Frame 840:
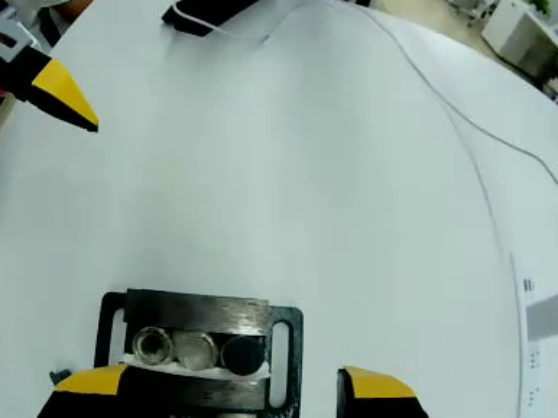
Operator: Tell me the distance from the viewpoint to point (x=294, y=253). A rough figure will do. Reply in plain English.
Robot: Roughly 9 inches from the viewpoint.
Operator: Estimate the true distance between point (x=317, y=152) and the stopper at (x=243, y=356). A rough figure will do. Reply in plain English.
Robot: It comes to 8 inches.
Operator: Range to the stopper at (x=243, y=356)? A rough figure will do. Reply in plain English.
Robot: Its depth is about 5 inches.
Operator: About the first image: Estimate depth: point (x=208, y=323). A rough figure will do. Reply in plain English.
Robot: 6 inches, roughly.
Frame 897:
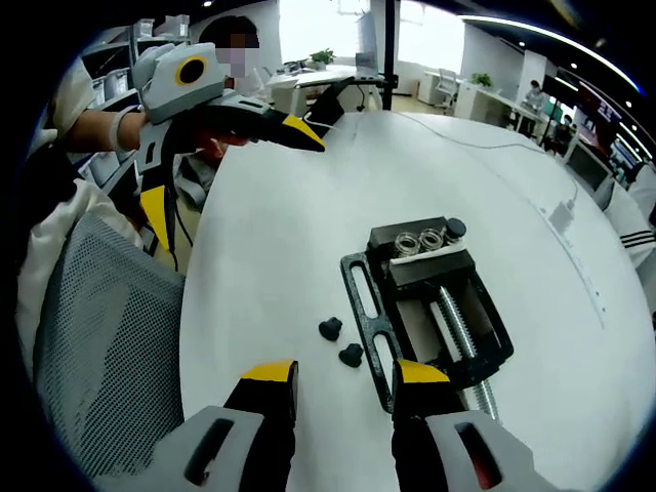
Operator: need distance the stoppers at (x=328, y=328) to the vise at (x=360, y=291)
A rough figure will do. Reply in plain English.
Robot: roughly 2 inches
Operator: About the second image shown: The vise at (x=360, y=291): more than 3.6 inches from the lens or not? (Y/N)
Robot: Y.
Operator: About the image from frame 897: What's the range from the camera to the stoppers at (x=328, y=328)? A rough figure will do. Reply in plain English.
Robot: Roughly 7 inches from the viewpoint.
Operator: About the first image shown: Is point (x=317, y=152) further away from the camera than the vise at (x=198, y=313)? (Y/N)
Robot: Y.
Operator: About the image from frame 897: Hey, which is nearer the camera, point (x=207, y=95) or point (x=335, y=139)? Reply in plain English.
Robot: That's point (x=207, y=95).
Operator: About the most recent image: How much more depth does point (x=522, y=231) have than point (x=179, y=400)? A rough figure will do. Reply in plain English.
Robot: About 4 inches.
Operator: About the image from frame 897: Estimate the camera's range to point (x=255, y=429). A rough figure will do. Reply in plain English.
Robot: Estimated at 2 inches.
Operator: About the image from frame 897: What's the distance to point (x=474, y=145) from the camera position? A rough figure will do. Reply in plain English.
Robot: Estimated at 17 inches.
